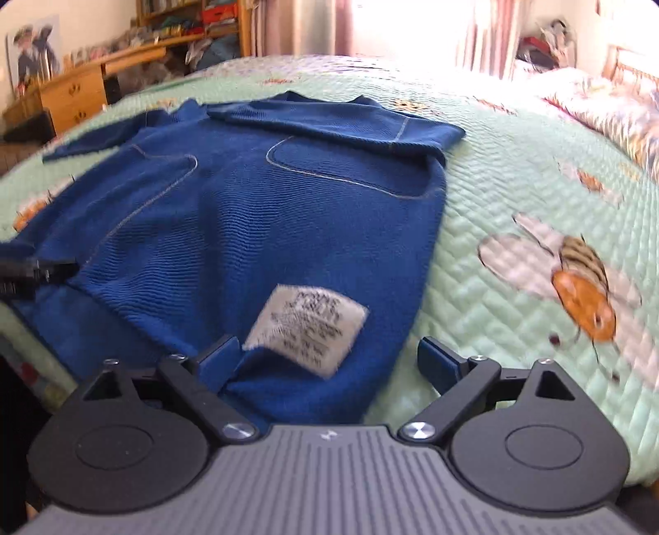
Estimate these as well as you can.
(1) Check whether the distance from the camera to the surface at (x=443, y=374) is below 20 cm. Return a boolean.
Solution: true
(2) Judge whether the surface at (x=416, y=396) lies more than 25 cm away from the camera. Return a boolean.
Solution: false
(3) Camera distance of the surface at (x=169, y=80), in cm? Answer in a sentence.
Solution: In camera coordinates, the surface at (x=169, y=80) has a depth of 169.7 cm.
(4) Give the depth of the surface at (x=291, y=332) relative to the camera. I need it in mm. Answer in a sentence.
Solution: The range from the camera to the surface at (x=291, y=332) is 145 mm.
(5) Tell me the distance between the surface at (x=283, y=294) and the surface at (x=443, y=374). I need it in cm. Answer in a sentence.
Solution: The distance from the surface at (x=283, y=294) to the surface at (x=443, y=374) is 9.4 cm.
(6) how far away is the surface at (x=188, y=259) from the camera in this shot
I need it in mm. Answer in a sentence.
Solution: Measured from the camera, the surface at (x=188, y=259) is 185 mm away.
